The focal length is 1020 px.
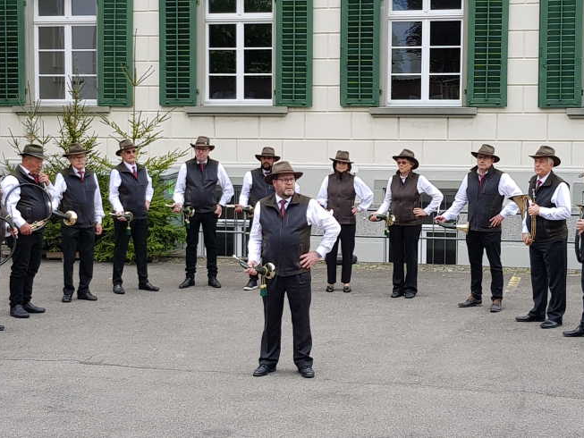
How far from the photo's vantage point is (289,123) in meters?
15.9

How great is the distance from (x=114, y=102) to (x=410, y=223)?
6486 millimetres

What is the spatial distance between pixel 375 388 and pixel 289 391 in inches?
25.5

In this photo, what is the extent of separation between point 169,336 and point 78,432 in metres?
3.21

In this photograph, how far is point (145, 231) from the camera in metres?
12.7

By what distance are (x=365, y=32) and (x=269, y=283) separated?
833 cm

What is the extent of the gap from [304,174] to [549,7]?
14.6ft

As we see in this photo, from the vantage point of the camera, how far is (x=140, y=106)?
16.5 m

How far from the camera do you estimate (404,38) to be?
619 inches

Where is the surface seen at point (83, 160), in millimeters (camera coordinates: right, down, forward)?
(-2387, -672, 11813)

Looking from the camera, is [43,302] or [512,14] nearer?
[43,302]

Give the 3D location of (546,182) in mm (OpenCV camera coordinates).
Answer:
(2541, -361, 10043)

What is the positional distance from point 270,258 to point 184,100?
8.73 metres

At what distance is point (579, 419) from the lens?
6.61 meters

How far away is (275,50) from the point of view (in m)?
16.0

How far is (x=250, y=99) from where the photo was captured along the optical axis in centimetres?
1630

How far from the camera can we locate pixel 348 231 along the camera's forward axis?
12387mm

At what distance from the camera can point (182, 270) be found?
566 inches

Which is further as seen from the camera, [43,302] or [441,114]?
[441,114]

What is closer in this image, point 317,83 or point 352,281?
point 352,281

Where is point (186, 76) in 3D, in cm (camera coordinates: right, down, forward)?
(-167, -226, 1623)
